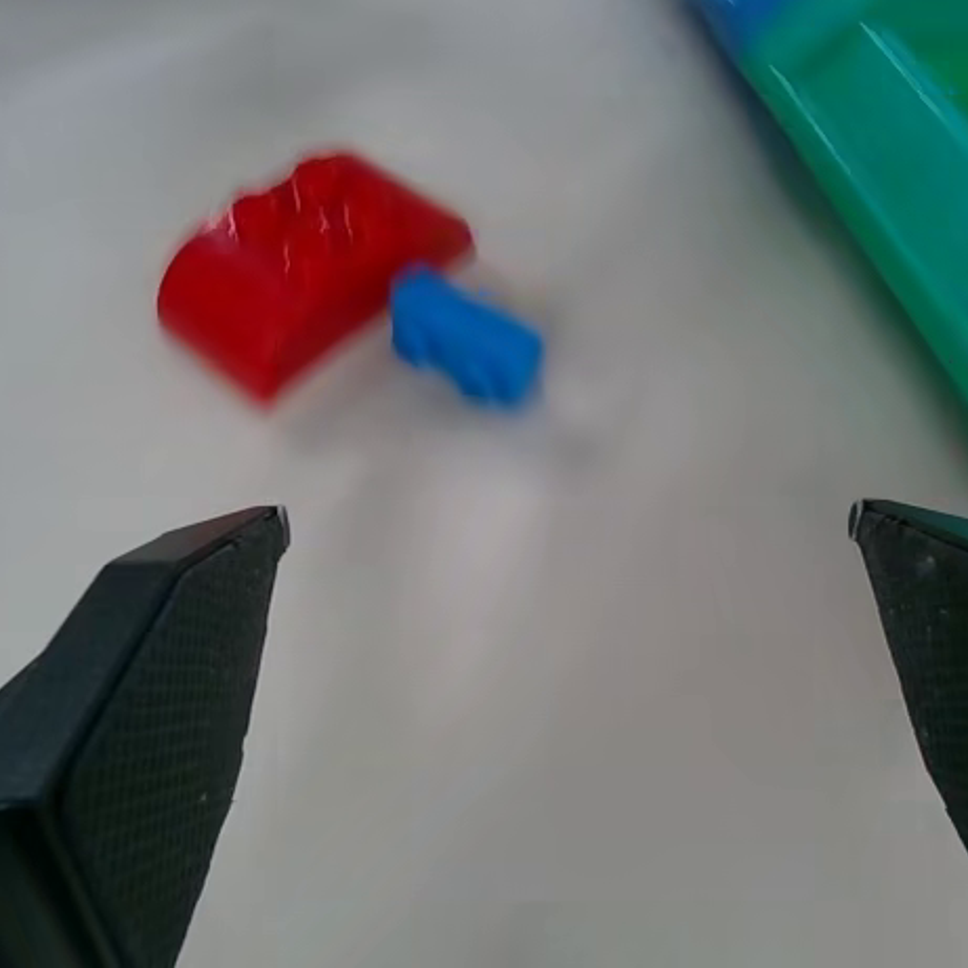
Q1. If I stand where the camera is, which way do I move my hand to go from the blue block at pixel <450, 332> to the red block at pixel <297, 265>, left or right?
A1. left

Q2. Which half of the photo should I crop off to remove the red block at pixel <297, 265>, left or right?
A2. left

